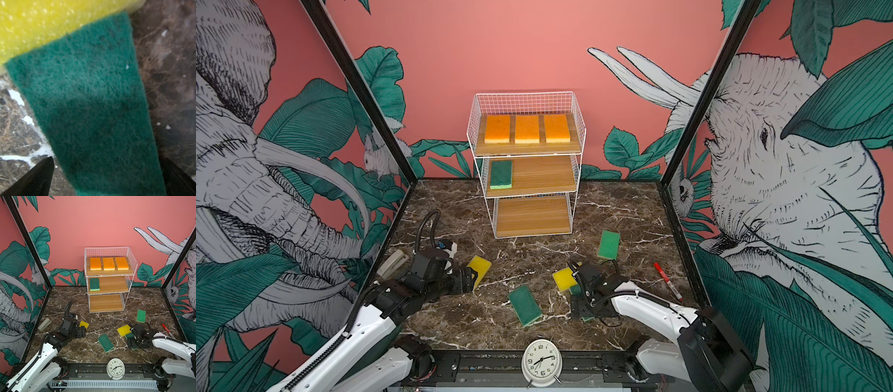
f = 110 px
left/right shift for the soft yellow foam sponge near x=8, y=33 ... left by 0.047 meters
the soft yellow foam sponge near x=8, y=33 vert. offset from the tool axis, wrist cam ... up by 0.091 meters
